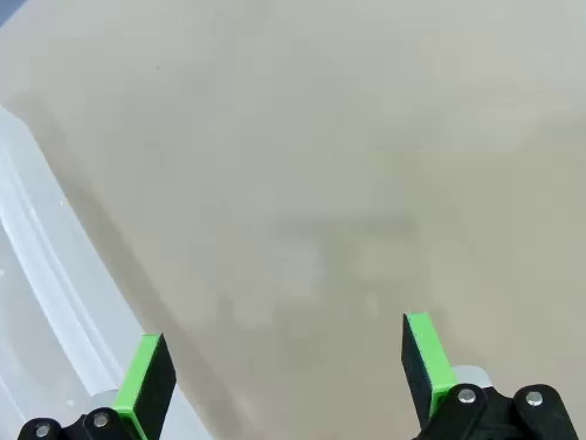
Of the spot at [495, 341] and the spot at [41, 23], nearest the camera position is the spot at [495, 341].
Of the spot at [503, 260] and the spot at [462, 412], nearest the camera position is the spot at [462, 412].
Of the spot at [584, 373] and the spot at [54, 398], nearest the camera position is the spot at [584, 373].
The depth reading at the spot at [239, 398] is 24.6 cm.
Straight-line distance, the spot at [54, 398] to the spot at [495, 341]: 30.6 cm.
